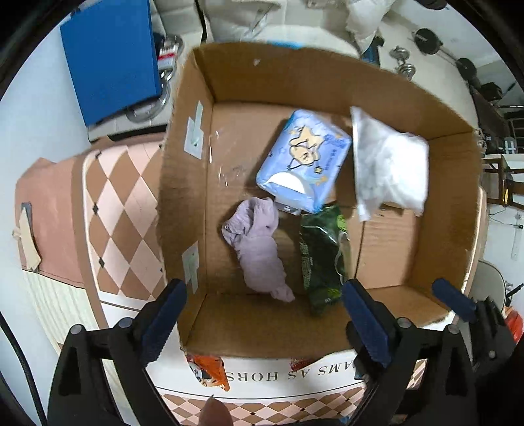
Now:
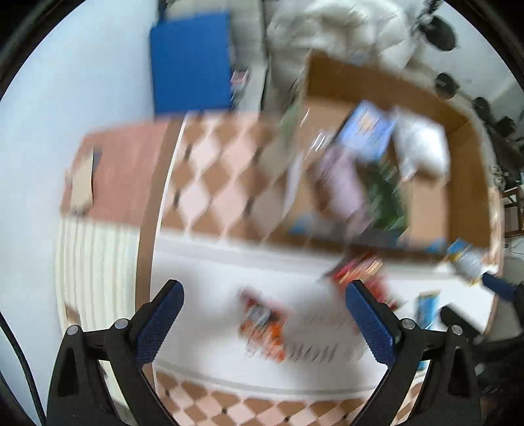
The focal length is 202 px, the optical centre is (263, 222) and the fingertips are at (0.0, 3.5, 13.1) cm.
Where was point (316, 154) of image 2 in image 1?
[228, 203]
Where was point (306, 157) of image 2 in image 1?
[215, 208]
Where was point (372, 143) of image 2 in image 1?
[312, 181]
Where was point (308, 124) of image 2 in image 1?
[216, 155]
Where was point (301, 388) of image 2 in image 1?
[255, 397]
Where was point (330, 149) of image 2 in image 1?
[245, 200]
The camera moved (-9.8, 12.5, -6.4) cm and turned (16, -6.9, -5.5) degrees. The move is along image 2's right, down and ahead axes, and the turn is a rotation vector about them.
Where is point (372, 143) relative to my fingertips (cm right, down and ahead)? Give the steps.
In image 1: (312, 181)
Lens distortion: too large to triangulate
Estimated depth ≈ 24.4 cm
Right of the camera ≈ 15.8 cm
Down from the camera ≈ -11.4 cm
From the fingertips = (right, down, depth) - fingertips = (15.8, -11.4, 24.4) - (0.0, 3.5, 13.1) = (15.8, -14.9, 11.3) cm
Between the fingers? no
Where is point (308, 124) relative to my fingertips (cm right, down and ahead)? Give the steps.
In image 1: (216, 155)
Lens distortion: large, but it mostly cancels out here
Corrected for the turn = (216, 155) rotated by (-16, 6.9, 5.5) degrees = (246, 212)
Shift in y = 212 - 124 = 88 px
Pixels from centre = 212 - 222 = -10 px
Depth = (focal length * move down - pixels from centre * move ahead) / shift = (202 * 12.5 - (-10) * (-6.4)) / 88 = (2525 - 64) / 88 = 2461 / 88 = 28.0 cm
Right of the camera ≈ 7.0 cm
Down from the camera ≈ -15.1 cm
From the fingertips = (right, down, depth) - fingertips = (7.0, -15.1, 28.0) - (0.0, 3.5, 13.1) = (7.0, -18.6, 14.9) cm
Between the fingers? no
